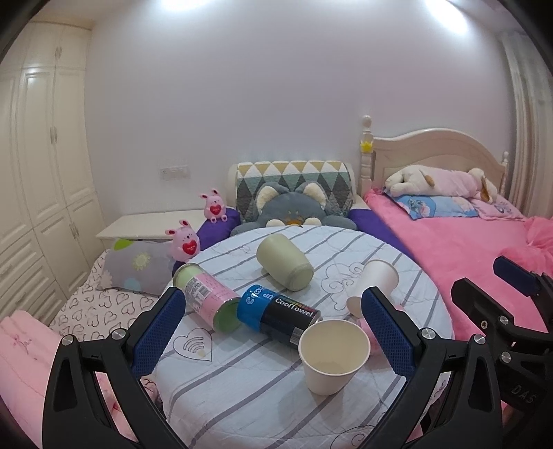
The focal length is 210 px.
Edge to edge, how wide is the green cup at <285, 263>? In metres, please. Around 0.072 metres, I'd say.
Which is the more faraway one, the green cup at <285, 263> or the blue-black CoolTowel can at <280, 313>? That's the green cup.
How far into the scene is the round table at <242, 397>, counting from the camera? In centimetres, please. Roughly 19.6 centimetres.
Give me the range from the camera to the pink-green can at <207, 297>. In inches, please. About 11.3 inches from the camera.
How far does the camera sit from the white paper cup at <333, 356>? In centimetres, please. Maybe 22.4 centimetres.
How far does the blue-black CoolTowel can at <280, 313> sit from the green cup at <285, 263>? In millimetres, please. I get 120 millimetres.
